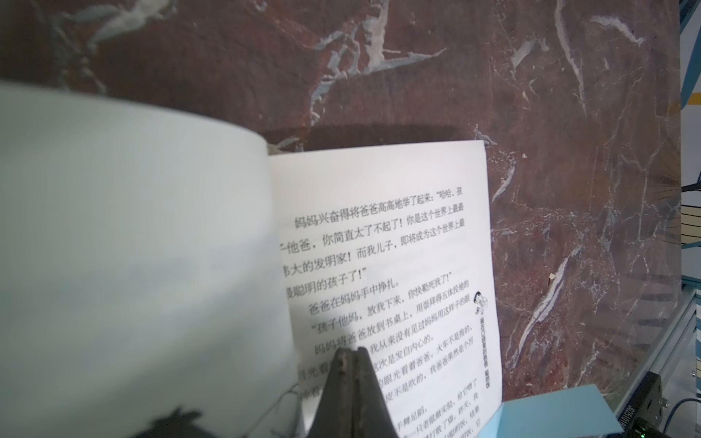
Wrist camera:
**Question:** Farther one, pixel (116, 73) or pixel (489, 18)?
**Answer:** pixel (489, 18)

**Question:** Range to pixel (605, 238) in inches? Number only.
**Answer:** 9.9

**Question:** the camera and pixel (619, 328) more than 8.5 inches apart?
**Answer:** Yes.

**Question:** Could you figure out which of pixel (368, 402) and pixel (330, 225) is farther away?
**Answer:** pixel (330, 225)

**Question:** For this image, determine the depth of pixel (467, 157). (in inches) Number only.
**Answer:** 5.3

**Question:** How long would a straight line from pixel (368, 402) to pixel (619, 328) be in inches? Number only.
**Answer:** 15.0

